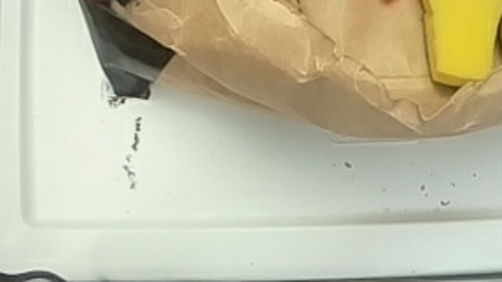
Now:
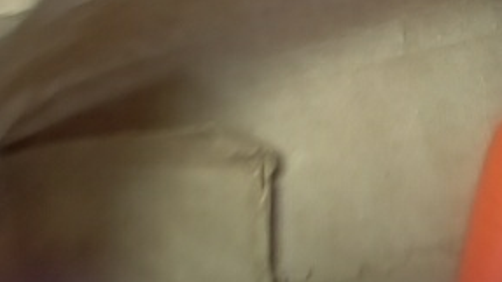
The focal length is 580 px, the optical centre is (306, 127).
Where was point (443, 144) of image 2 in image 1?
out of view
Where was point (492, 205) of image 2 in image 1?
out of view
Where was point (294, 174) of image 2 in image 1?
out of view
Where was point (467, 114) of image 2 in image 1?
out of view
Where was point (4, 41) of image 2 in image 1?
out of view
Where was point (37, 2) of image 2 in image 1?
out of view
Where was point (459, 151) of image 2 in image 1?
out of view
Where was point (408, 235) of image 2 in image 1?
out of view
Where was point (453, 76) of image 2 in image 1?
out of view
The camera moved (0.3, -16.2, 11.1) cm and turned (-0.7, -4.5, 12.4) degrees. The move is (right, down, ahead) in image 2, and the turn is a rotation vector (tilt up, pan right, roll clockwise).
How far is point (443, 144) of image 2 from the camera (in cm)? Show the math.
Same point in image 1: out of view, so can't triangulate
Depth ≈ 17.2 cm
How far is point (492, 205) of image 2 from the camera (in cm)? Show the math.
Same point in image 1: out of view, so can't triangulate
Depth ≈ 15.6 cm
